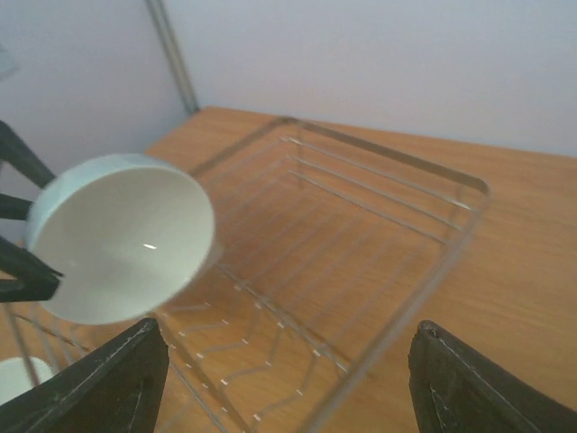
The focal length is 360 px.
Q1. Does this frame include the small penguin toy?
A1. nope

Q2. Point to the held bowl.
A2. 122,234

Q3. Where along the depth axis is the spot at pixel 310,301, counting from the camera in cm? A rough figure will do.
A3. 41

